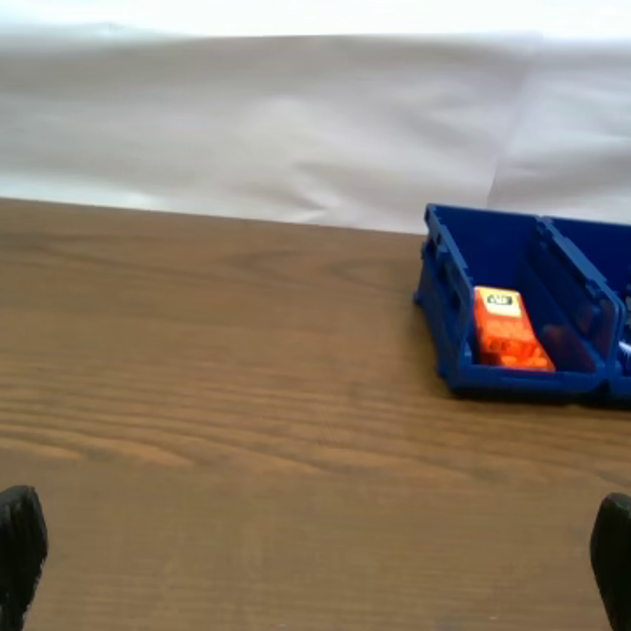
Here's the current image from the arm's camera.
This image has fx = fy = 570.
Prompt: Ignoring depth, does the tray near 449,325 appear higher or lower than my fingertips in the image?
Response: higher

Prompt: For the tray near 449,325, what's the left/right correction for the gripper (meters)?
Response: right by 0.08

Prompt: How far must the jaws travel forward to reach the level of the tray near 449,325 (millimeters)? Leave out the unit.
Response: 287

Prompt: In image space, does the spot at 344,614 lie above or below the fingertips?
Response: below

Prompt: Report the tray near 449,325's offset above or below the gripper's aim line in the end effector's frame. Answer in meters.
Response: down by 0.11

